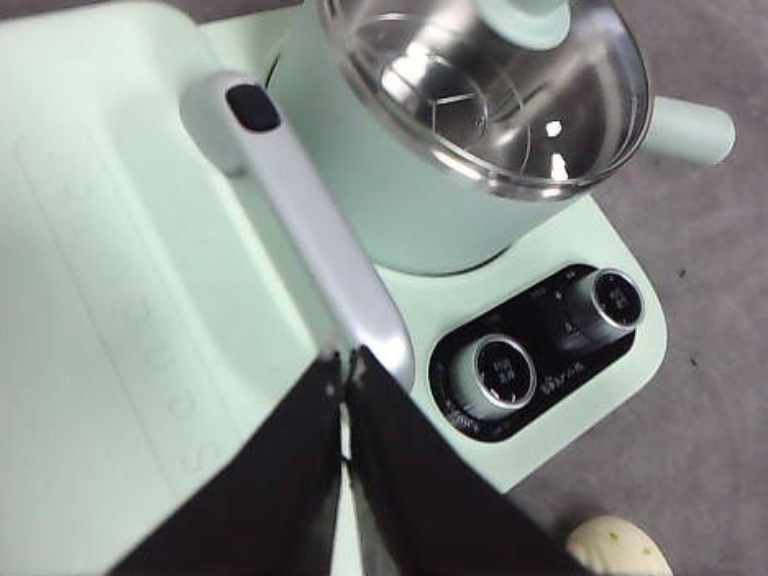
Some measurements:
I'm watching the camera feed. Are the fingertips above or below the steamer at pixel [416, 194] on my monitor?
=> below
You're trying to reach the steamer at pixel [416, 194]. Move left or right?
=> right
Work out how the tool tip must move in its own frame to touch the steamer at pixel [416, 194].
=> 2.7 centimetres to the right, 3.3 centimetres down, 17.1 centimetres forward
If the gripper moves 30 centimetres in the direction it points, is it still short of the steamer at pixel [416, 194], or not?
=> no
